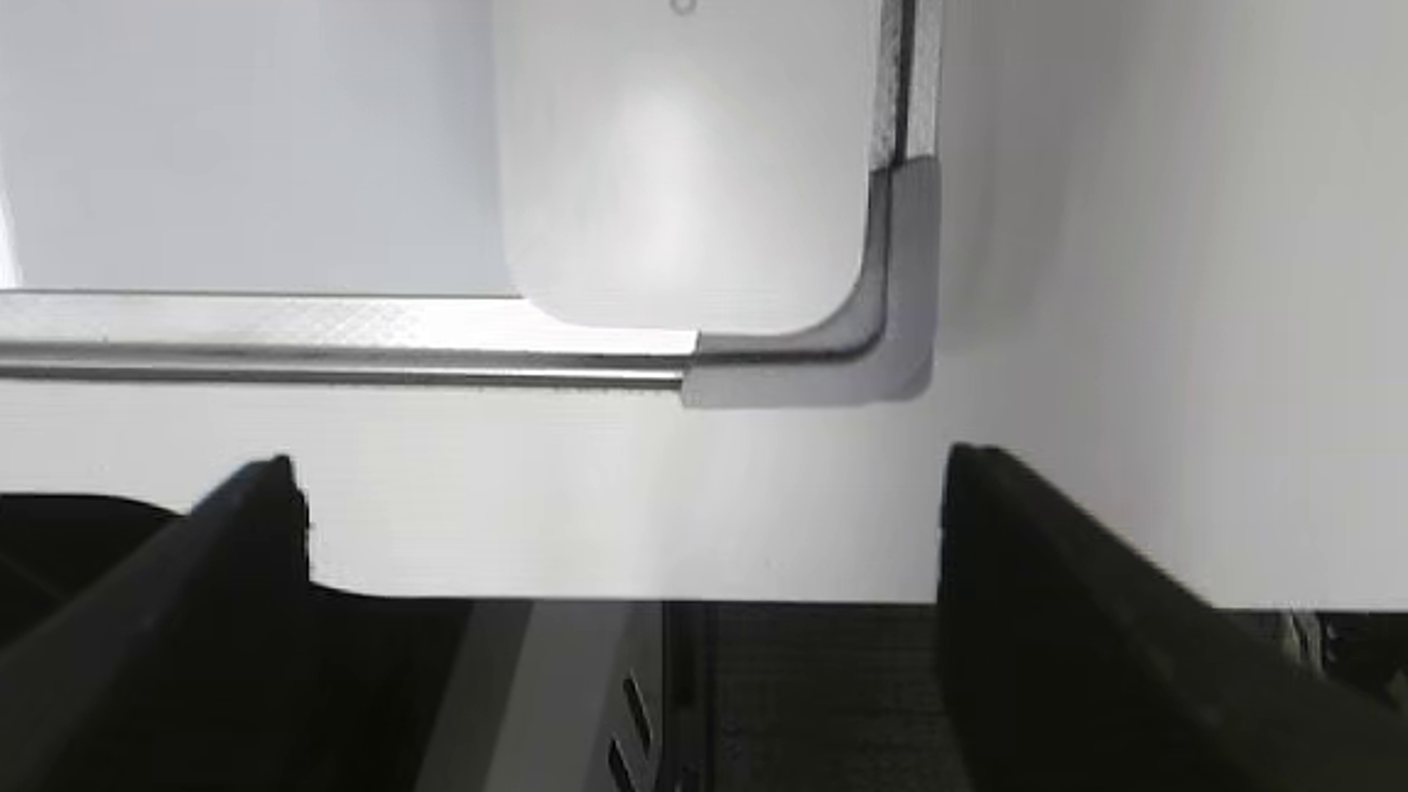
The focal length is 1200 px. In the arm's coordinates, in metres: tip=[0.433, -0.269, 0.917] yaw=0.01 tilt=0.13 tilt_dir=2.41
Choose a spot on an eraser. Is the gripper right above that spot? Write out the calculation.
Eraser: pixel (675, 8)
Going straight down, the gripper lands at: (659, 235)
Gap right in the image ≈ 0.002 m
Gap up in the image ≈ 0.039 m
Image right, in the arm's axes = (cos(yaw), sin(yaw)) = (cos(0.01), sin(0.01)) = (1.000, 0.010)
Image up, in the arm's axes = (-sin(yaw), cos(yaw)) = (-0.010, 1.000)
Move = gap right × image right + gap up × image up = 0.002 × (1.000, 0.010) + 0.039 × (-0.010, 1.000) = (0.002, 0.039) m
New position = tip + move = (0.433, -0.269) + (0.002, 0.039) = (0.435, -0.230) m
Length of the move = √(0.002² + 0.039²) = 0.039 m
Lined up (within 0.02 m)? 0.039 ≥ 0.02, so no
